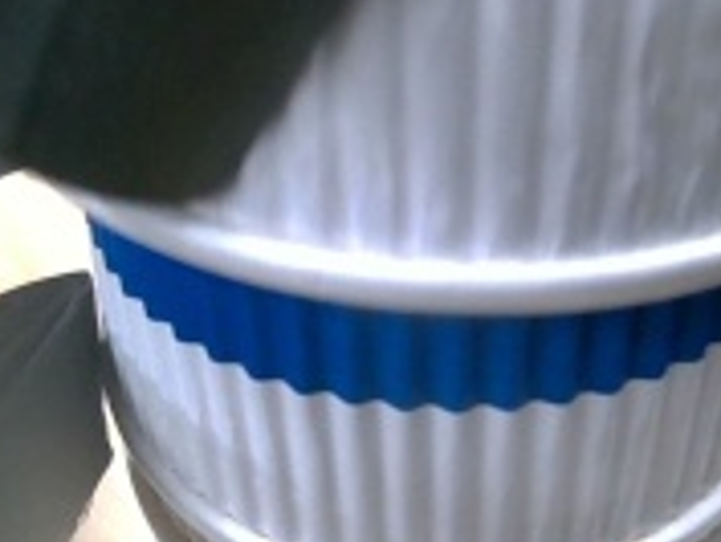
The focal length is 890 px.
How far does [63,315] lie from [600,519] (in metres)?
0.05

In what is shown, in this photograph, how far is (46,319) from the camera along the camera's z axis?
0.267 ft

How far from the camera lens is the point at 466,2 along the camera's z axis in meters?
0.04

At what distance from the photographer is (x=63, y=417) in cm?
8.2

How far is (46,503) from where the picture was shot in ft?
0.26

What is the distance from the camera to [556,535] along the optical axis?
0.216 feet

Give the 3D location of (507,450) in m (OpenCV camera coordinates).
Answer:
(0.010, 0.012, 0.060)

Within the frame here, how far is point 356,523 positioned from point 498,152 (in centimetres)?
3.2

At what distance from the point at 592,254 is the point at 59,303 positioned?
0.177 feet

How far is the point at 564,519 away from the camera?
6.5cm

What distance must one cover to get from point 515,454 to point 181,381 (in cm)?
2.5

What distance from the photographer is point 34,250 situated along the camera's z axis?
0.52m

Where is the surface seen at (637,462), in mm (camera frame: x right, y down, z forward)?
(20, 14, 64)

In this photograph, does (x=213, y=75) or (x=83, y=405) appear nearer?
(x=213, y=75)

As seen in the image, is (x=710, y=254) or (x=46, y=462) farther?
(x=46, y=462)

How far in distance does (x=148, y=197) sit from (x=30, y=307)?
34 millimetres

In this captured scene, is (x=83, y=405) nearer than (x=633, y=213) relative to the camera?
No

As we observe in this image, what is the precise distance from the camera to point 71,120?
48mm

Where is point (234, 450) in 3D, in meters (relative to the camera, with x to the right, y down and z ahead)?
(-0.009, 0.013, 0.066)

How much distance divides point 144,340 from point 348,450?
18 mm

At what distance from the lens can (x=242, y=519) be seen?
0.232ft
